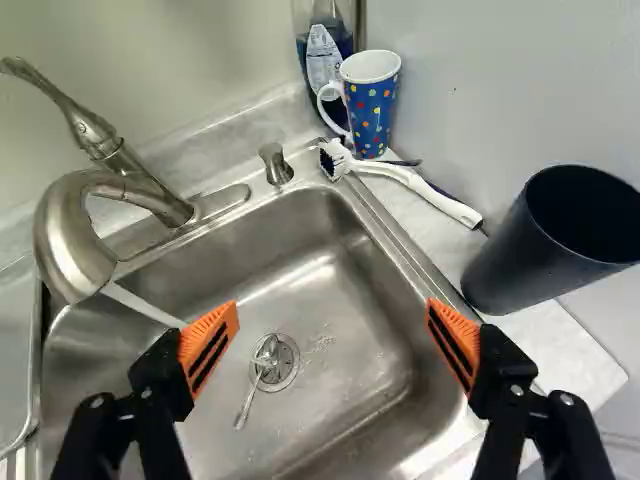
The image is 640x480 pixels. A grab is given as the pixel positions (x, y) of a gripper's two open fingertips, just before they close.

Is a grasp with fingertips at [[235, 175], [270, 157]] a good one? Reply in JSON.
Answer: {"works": false, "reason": "finger_hits_object"}

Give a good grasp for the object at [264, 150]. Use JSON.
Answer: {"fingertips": [[260, 170], [291, 158]]}

